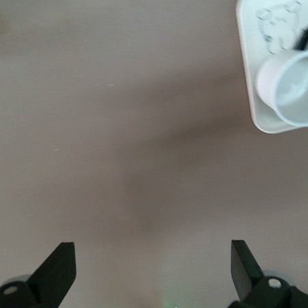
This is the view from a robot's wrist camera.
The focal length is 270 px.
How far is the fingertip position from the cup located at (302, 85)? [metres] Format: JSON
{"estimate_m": 0.363}
